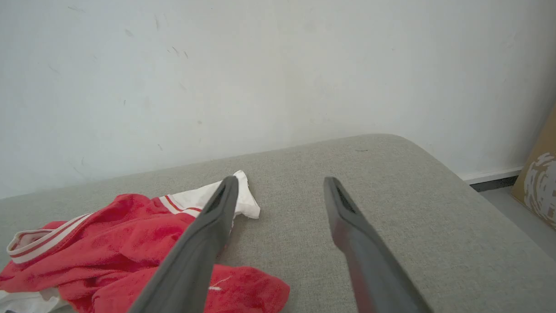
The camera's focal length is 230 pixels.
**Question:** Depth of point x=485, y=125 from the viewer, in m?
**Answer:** 0.585 metres.

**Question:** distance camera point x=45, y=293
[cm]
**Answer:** About 21.1 centimetres from the camera.

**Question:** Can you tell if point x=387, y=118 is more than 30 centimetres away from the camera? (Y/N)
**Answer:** Y.

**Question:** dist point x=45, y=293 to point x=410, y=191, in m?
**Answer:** 0.428 metres

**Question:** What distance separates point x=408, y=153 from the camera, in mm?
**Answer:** Maybe 388 millimetres.

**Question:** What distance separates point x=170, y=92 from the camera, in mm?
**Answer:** Roughly 506 millimetres from the viewpoint.

